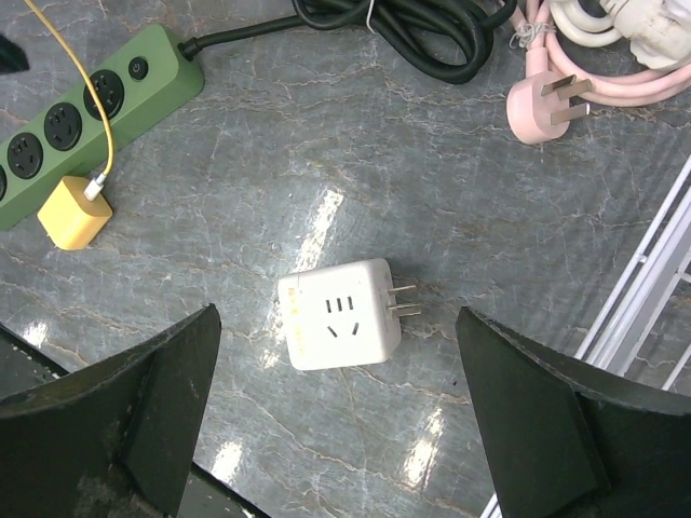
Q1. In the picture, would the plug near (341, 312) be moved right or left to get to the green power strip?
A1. left

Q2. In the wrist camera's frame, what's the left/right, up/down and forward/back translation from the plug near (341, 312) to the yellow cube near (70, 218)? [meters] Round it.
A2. 0.21 m to the left, then 0.06 m up, then 0.09 m forward

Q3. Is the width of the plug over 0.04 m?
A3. yes

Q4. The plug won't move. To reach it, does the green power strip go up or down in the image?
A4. down

